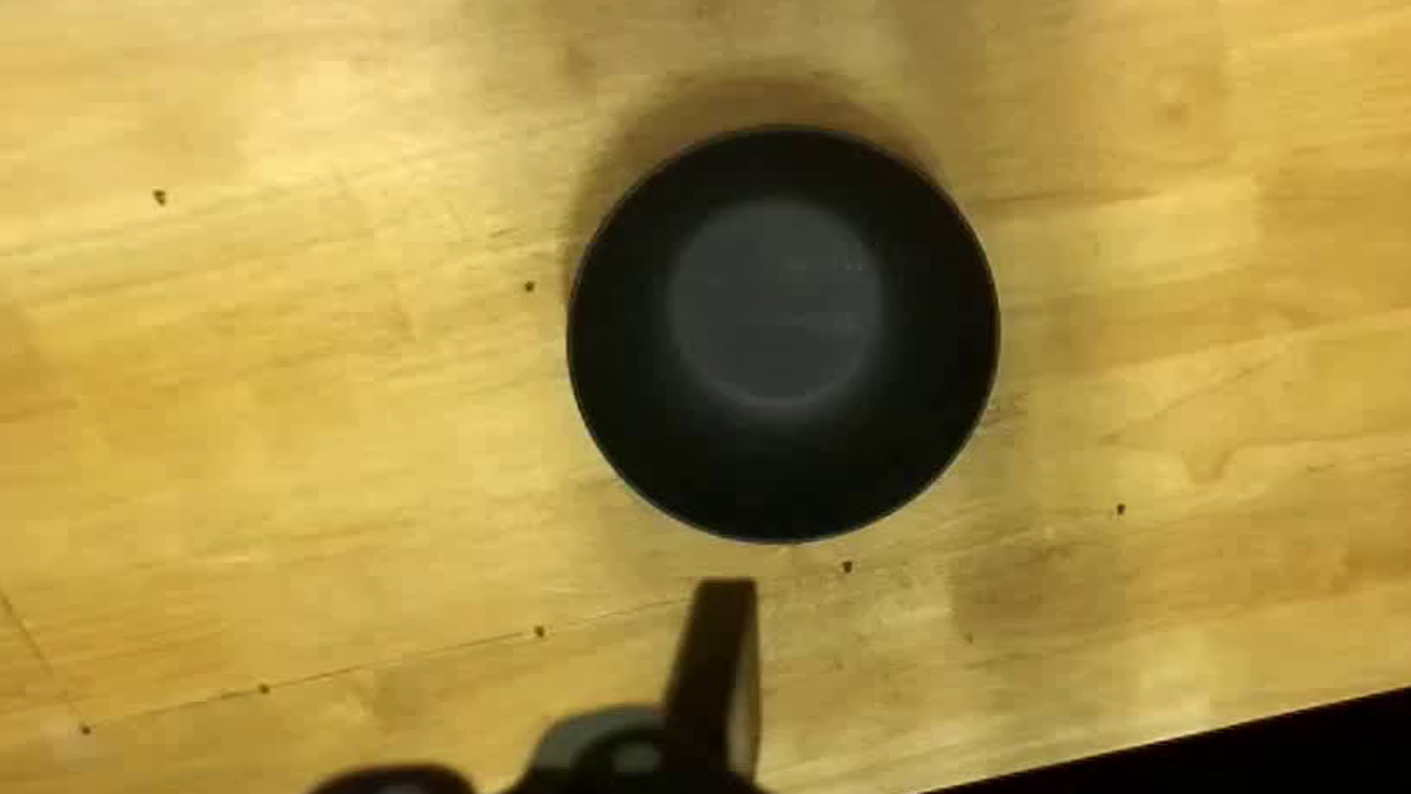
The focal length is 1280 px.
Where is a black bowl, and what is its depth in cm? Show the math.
Location: (782, 338)
Edge pixels: (566, 335), (999, 335)
Size in the image = 999 − 566 = 433 px
Actual size ≈ 17.0 cm
Distance from the camera = focal length × actual size / size in the image = 1280 × 17.0 / 433 = 50.3 cm
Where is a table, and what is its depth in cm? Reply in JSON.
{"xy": [1328, 370], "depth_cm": 58.8}
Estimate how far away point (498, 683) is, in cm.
60.4
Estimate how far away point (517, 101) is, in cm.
50.0
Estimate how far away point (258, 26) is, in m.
0.47
